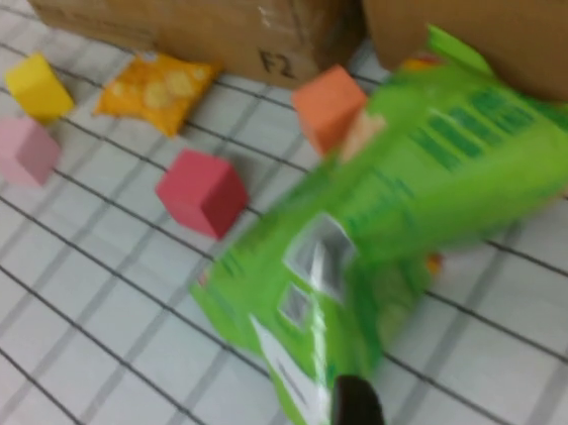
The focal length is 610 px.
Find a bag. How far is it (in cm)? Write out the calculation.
Pixel: (396, 192)
Edges: (266, 361), (511, 88)
Span in pixels = √((511 − 266)² + (361 − 88)²) = 367 px
Actual span ≈ 16.1 cm
Depth = focal length × actual span / span in pixels = 610 × 16.1 / 367 = 26.8 cm
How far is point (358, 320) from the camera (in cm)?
25.5
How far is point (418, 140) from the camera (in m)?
0.262
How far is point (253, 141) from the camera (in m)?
0.404
